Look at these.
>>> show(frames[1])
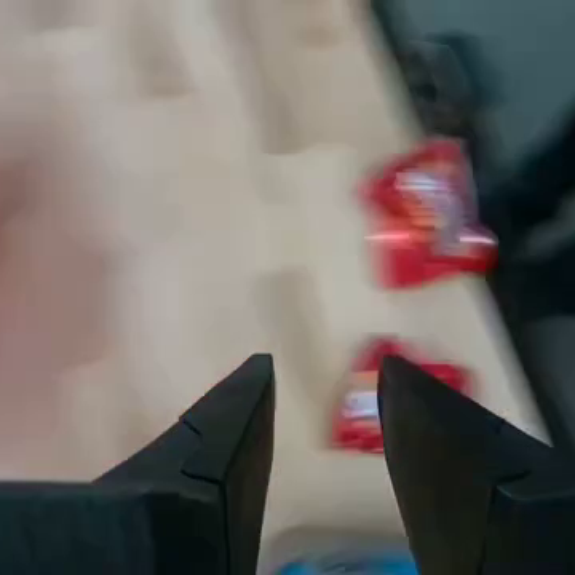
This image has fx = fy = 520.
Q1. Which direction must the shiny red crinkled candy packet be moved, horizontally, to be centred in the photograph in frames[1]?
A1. left

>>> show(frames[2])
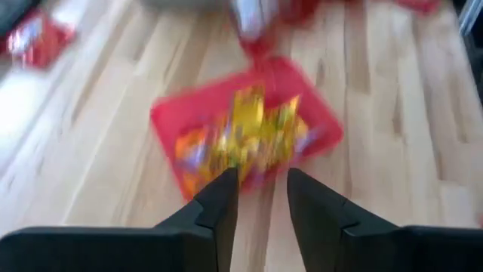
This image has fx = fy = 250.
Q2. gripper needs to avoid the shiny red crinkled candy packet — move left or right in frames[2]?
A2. right

